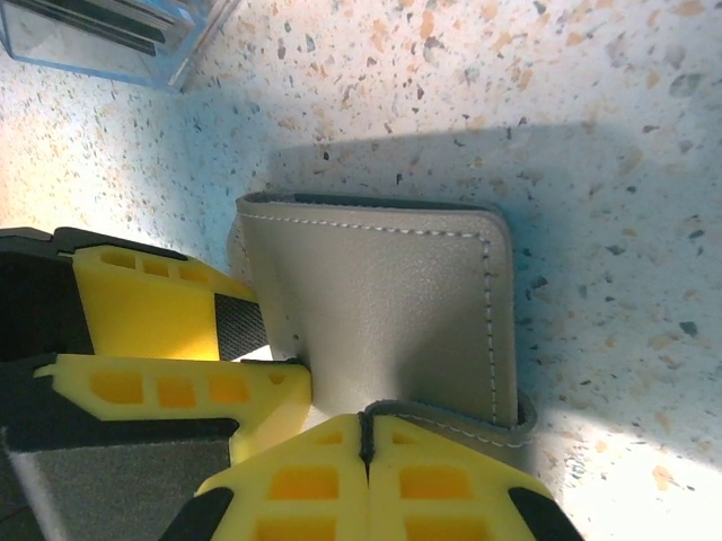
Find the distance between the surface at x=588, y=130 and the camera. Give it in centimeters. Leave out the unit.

7.4

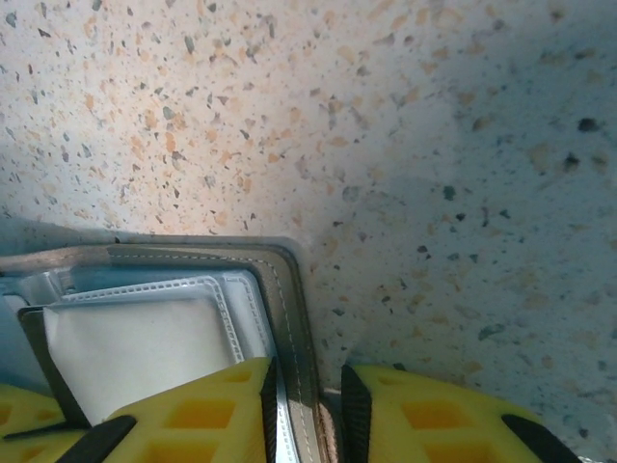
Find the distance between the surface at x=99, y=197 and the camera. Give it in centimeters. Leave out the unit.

10.5

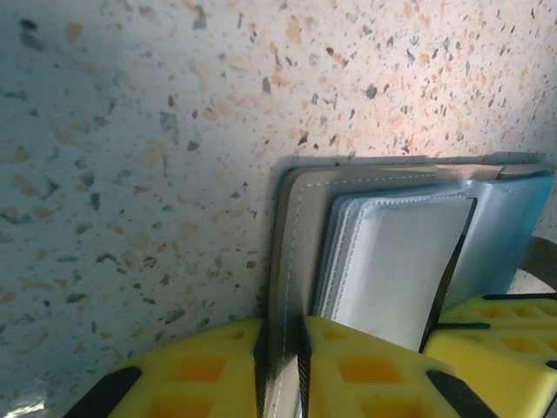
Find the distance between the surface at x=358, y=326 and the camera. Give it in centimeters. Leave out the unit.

10.0

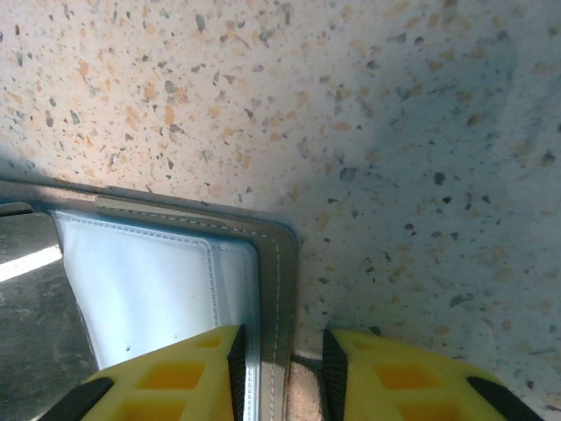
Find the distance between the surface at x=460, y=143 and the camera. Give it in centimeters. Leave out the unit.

6.4

